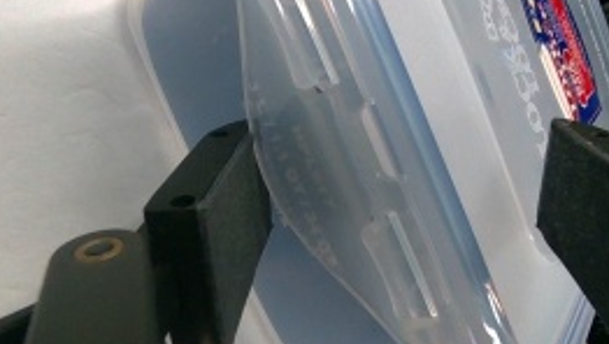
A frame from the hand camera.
### Measure how far the surface at <338, 168> and the surface at <377, 196> are from each other. Answer in centimetres. Number only.
0.8

### Measure how far the surface at <129, 45> and the surface at <156, 140> are from each other. Answer in centimetres. Number only.
2.4

### Measure how far the surface at <189, 131> and the surface at <449, 194> are from each other. Answer in centimetres. Number only.
6.8

